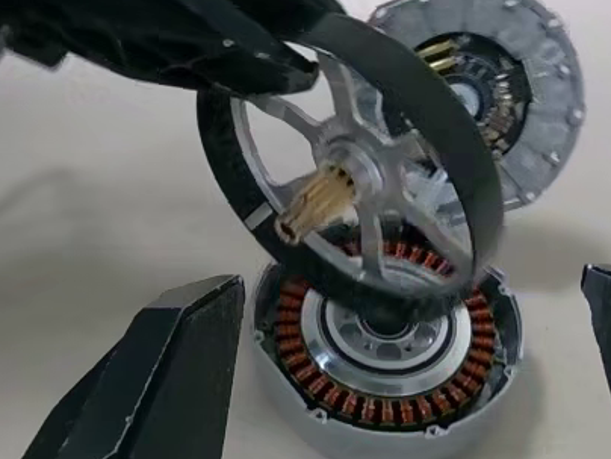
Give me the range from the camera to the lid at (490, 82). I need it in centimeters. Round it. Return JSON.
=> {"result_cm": 21}
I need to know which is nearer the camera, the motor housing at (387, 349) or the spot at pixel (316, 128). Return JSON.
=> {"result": "spot at pixel (316, 128)"}
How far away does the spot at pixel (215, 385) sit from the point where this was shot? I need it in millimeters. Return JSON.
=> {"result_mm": 87}
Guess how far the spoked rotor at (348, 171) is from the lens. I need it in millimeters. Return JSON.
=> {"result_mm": 138}
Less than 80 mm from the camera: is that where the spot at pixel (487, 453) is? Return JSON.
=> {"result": false}
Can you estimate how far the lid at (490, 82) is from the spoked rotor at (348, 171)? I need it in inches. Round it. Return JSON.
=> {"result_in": 4}
